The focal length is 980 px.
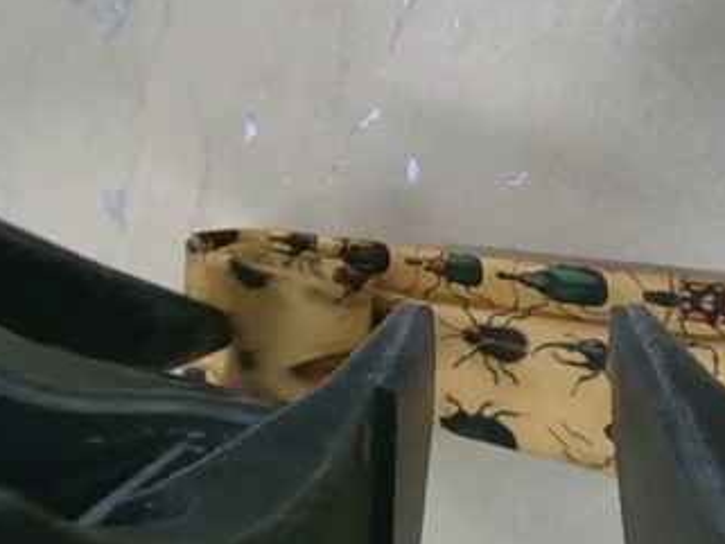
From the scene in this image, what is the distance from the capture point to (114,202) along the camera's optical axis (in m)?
0.39

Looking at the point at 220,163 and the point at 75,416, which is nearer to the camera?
the point at 75,416

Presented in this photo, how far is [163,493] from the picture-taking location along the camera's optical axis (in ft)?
0.28

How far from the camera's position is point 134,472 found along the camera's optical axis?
0.664ft

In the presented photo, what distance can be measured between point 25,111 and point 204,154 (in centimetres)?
11.9

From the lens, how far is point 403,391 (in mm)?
122

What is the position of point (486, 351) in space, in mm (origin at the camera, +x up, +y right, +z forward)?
(-20, 33, 254)

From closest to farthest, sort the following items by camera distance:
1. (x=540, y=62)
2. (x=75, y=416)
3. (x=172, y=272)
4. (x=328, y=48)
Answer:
(x=75, y=416) < (x=540, y=62) < (x=328, y=48) < (x=172, y=272)

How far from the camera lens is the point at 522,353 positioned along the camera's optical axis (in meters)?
0.24

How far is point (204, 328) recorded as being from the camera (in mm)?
269

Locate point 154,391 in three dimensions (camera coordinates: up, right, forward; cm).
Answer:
(-2.3, -3.9, 20.0)

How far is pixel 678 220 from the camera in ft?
0.72

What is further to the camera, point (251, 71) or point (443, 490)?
point (251, 71)

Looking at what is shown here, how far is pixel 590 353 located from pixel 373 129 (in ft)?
0.32

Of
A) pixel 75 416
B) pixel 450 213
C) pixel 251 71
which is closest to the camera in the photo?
pixel 75 416

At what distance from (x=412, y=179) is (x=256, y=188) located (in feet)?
0.23

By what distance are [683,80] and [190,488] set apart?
16.8 cm

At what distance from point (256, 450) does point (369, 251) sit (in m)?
0.20

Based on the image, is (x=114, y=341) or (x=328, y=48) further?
(x=328, y=48)

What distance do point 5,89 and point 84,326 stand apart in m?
0.22

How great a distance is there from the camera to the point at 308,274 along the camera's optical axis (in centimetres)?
29.0

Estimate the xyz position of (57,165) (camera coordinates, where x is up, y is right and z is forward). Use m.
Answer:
(0.043, -0.119, 0.414)

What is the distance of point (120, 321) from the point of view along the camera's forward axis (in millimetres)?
253
